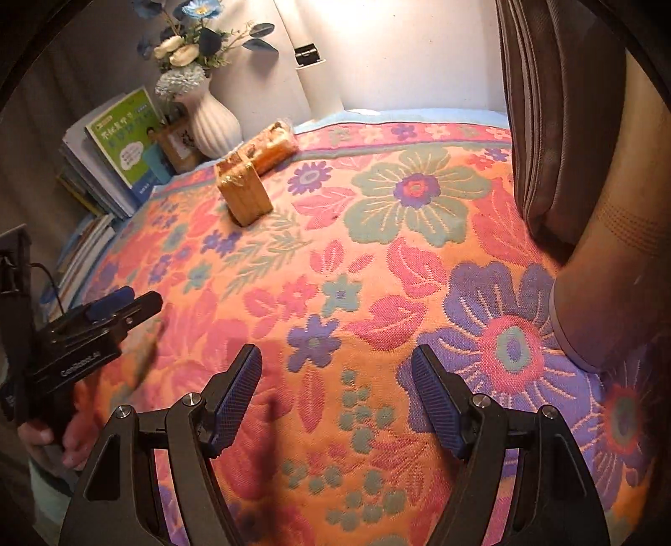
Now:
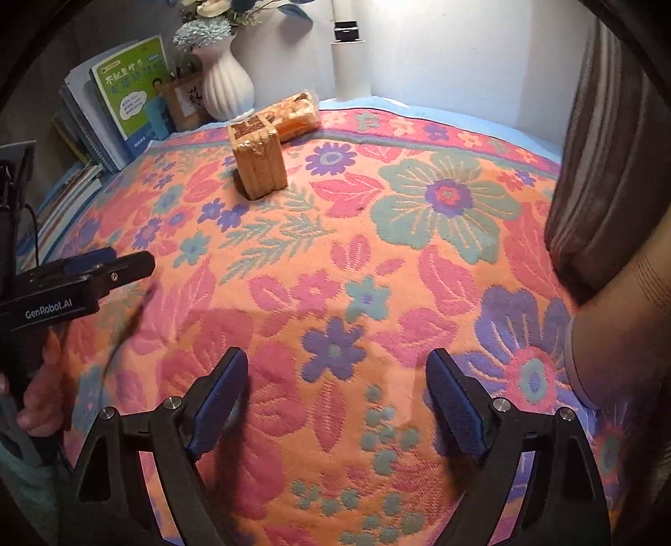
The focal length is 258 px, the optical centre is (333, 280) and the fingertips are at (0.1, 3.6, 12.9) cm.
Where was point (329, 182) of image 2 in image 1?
[308, 199]
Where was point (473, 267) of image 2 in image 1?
[440, 250]
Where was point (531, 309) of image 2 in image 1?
[504, 279]
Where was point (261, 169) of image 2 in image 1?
[246, 198]
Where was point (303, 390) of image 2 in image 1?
[289, 379]
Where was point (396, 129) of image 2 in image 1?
[366, 138]
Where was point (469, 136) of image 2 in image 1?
[437, 128]
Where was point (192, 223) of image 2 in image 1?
[196, 254]
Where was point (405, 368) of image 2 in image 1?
[376, 351]
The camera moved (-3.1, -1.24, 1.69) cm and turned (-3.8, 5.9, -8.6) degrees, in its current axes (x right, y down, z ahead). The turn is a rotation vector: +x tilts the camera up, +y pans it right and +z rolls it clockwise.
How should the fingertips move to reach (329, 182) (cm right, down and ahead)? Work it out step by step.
Match in image 1: (308, 199)
Lens distortion: small
Without the rotation = (308, 199) rotated by (3.8, -5.9, 8.6) degrees = (294, 174)
Shift in x = 294 - 329 = -35 px
Pixels from centre = 294 - 333 = -39 px
Depth = (focal length * move right - pixels from centre * move ahead) / shift = (258 * (-3.1) - (-39) * 1.69) / (-35) = (-799.8 - (-65.91)) / (-35) = -733.89 / (-35) = 21.0 cm
Right of the camera ~ -0.4 cm
Down from the camera ~ -8.3 cm
From the fingertips = (right, down, depth) - fingertips = (-0.4, -8.3, 21.0) - (0.1, 3.6, 12.9) = (-0.5, -11.9, 8.1) cm
If I closed now, would that point be between the fingertips? no
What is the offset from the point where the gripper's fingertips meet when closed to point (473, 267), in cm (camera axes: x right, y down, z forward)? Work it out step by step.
Match in image 1: (440, 250)
Lens distortion: too large to triangulate
Depth ~ 14.2 cm
Right of the camera ~ 8.6 cm
Down from the camera ~ -0.8 cm
From the fingertips = (right, down, depth) - fingertips = (8.6, -0.8, 14.2) - (0.1, 3.6, 12.9) = (8.5, -4.4, 1.3) cm
If I closed now, would that point be between the fingertips? no
